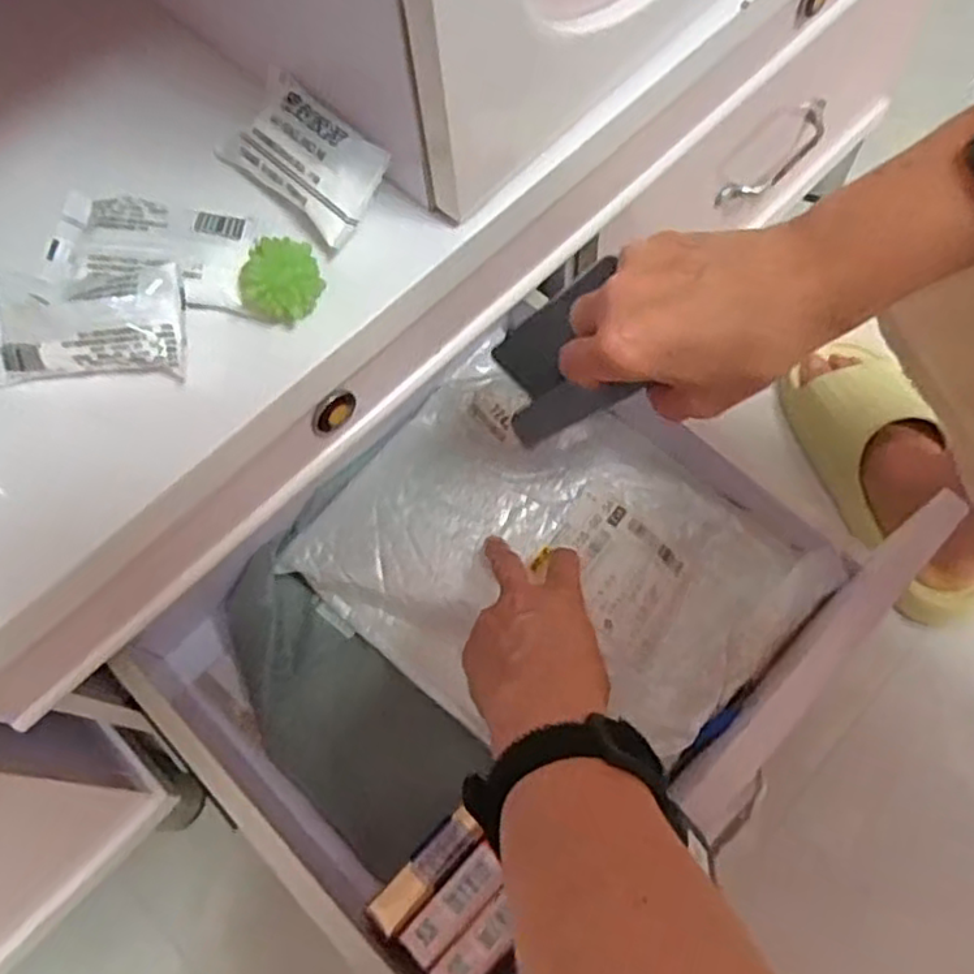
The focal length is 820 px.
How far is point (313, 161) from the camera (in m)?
0.369
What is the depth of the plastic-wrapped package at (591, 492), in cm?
52.3
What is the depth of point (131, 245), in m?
0.353
